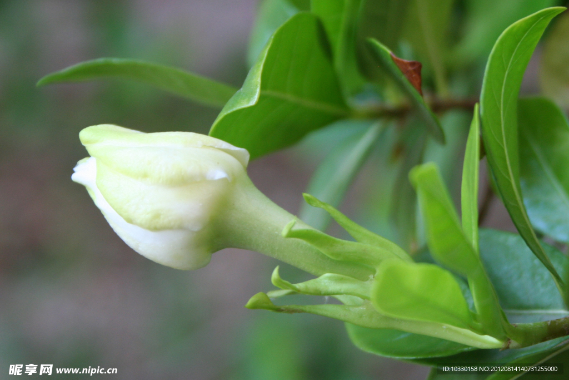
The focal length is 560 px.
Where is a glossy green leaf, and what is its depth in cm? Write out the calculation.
Location: (146, 77)
Opposite edges: (41, 78), (235, 90)
Size in the image = sqrt((235 - 41)^2 + (90 - 78)^2) = 194 px
Physical size: about 3.9 cm
Distance from the camera = focal length * physical size / size in the image = 560 * 3.9 / 194 = 11.3 cm
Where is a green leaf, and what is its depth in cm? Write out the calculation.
Location: (507, 116)
Opposite edges: (510, 27), (560, 289)
Size in the image = sqrt((560 - 510)^2 + (289 - 27)^2) = 267 px
Physical size: about 4.0 cm
Distance from the camera = focal length * physical size / size in the image = 560 * 4.0 / 267 = 8.4 cm
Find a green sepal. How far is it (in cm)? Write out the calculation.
Location: (377, 319)
Opposite edges: (250, 299), (502, 342)
Size in the image = sqrt((502 - 250)^2 + (342 - 299)^2) = 256 px
Physical size: about 3.6 cm
Distance from the camera = focal length * physical size / size in the image = 560 * 3.6 / 256 = 7.9 cm
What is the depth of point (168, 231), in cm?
7.5
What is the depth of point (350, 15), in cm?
11.7
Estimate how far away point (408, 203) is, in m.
0.154
